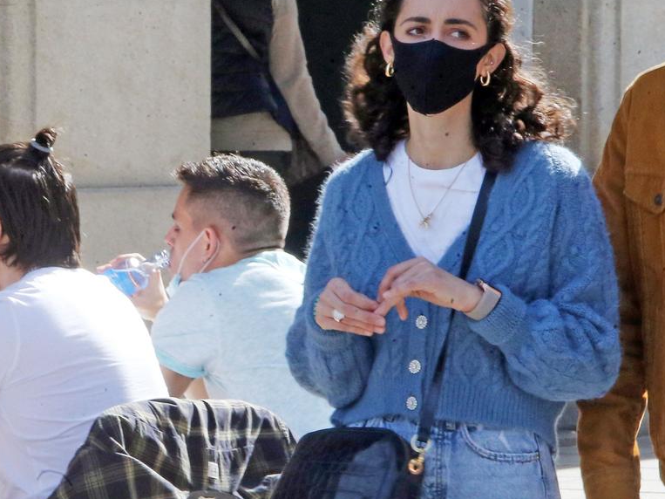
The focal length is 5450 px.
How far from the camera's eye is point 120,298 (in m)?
11.2

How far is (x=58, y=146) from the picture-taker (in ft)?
68.3

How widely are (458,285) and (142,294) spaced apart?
606 centimetres

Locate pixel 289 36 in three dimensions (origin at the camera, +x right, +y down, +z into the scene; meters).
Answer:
(-0.18, -0.90, 23.07)

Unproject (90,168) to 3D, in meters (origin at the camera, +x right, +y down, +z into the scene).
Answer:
(-0.94, -0.31, 21.14)

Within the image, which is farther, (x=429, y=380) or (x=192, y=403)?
(x=192, y=403)

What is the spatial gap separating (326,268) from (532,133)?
380 millimetres

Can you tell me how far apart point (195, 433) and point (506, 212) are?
2255 mm

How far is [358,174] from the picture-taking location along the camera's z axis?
8.47 m

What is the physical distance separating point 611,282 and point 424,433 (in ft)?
1.20

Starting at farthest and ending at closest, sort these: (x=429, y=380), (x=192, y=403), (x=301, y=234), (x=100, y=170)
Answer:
(x=301, y=234) > (x=100, y=170) > (x=192, y=403) > (x=429, y=380)

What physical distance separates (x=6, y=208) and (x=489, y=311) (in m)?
3.19

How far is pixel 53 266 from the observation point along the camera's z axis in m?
11.1

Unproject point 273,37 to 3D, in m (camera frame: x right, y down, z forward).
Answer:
(-0.25, -0.89, 22.96)

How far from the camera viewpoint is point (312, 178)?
23.3m

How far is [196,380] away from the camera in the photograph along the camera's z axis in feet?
41.6

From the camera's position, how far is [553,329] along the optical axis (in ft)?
26.1

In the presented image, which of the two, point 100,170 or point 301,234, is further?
point 301,234

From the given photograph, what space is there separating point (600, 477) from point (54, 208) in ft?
9.16

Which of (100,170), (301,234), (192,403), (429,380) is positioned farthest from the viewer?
(301,234)

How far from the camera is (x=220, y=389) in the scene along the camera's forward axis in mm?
12425

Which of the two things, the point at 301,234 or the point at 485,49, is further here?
the point at 301,234

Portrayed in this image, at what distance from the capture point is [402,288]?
25.6 feet
